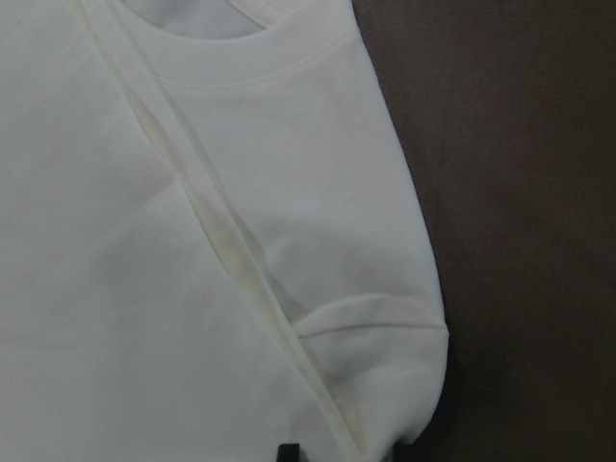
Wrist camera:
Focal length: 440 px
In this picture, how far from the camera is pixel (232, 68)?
Approx. 7.2 inches.

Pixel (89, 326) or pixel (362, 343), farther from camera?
Pixel (89, 326).

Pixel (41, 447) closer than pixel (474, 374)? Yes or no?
No.

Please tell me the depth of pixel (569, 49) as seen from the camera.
Approx. 6.2 inches.

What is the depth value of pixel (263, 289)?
Approx. 6.6 inches.

